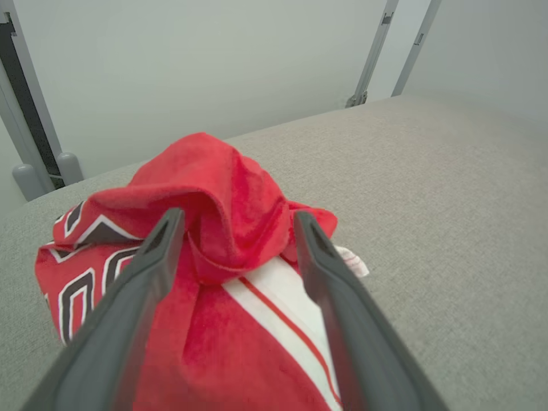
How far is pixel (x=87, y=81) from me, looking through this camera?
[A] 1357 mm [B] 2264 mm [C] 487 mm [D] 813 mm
[C]
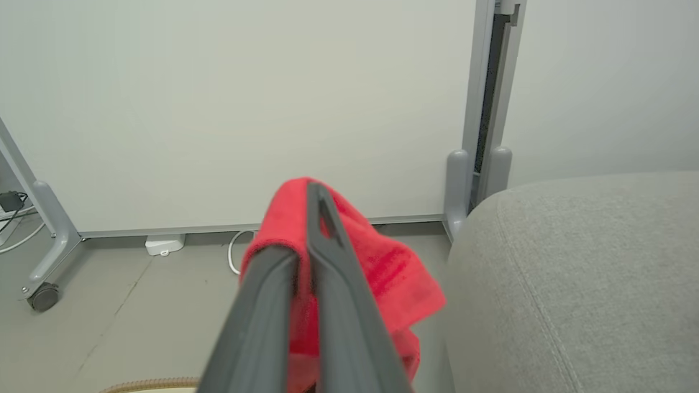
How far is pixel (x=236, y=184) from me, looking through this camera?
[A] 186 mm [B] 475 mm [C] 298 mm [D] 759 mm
[D]
